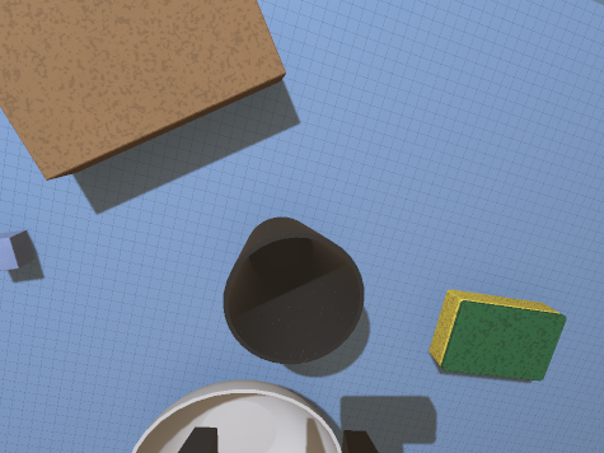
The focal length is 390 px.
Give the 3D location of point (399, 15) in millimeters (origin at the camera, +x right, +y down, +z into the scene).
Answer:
(75, -161, 306)

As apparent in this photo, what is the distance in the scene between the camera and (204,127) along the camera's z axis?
30.5 centimetres

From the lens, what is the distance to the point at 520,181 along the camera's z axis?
13.89 inches

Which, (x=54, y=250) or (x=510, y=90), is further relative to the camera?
(x=510, y=90)

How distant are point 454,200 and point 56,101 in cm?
31.0

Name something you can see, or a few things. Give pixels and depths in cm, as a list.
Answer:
- sponge (496, 335): 35.1 cm
- cube (5, 251): 28.4 cm
- cup (293, 293): 32.4 cm
- box (115, 64): 24.4 cm
- bowl (243, 433): 37.2 cm

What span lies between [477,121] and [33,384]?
0.44 metres

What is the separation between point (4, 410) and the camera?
338mm

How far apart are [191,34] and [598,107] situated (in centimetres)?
34.1

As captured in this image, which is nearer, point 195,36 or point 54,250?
point 195,36

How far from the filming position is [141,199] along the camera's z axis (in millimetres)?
312

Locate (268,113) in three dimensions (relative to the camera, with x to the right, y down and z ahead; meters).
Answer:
(-0.026, -0.088, 0.310)

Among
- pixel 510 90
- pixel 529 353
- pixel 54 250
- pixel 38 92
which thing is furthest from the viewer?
pixel 529 353

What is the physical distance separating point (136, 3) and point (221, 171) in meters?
0.12

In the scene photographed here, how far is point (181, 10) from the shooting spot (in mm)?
242

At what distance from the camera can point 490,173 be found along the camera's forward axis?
347mm

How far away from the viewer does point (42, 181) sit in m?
0.30

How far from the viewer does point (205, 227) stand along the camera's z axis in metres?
0.32
